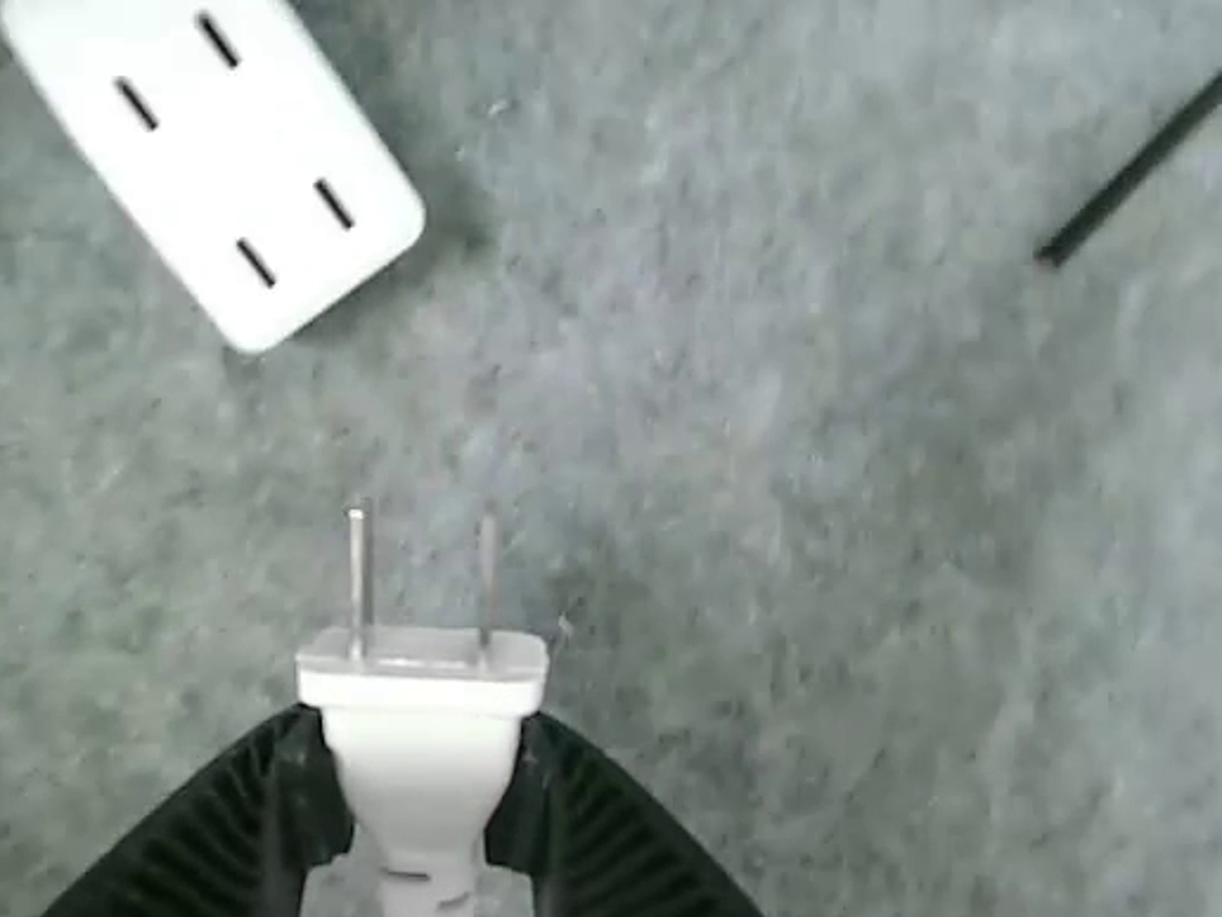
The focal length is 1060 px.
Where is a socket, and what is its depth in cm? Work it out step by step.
Pixel: (209, 155)
Edges: (111, 191), (318, 48)
Span in the image = sqrt((318 - 111)^2 + (191 - 48)^2) = 252 px
Real span: about 2.9 cm
Distance from the camera = focal length * real span / span in the image = 1060 * 2.9 / 252 = 12.2 cm
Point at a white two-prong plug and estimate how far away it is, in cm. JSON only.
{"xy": [417, 685], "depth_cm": 11.3}
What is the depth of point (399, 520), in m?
0.159
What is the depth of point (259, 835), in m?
0.103
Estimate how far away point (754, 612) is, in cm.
16.9
